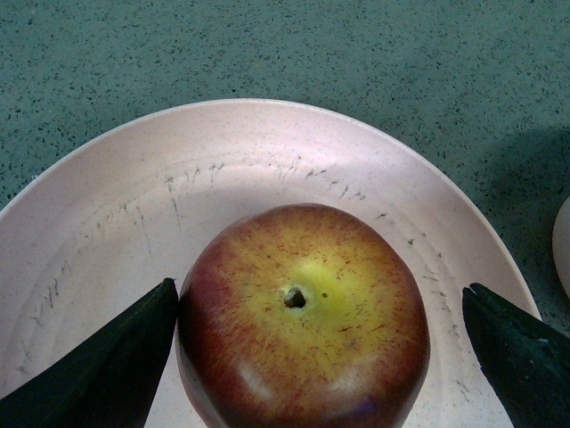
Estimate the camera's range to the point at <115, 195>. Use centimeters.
approximately 16.2 centimeters

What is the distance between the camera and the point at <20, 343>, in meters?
approximately 0.137 meters

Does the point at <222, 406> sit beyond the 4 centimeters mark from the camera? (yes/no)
yes

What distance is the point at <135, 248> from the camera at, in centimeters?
approximately 16.0 centimeters

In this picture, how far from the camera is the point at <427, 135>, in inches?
approximately 8.0 inches

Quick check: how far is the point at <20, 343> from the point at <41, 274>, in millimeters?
approximately 27 millimeters

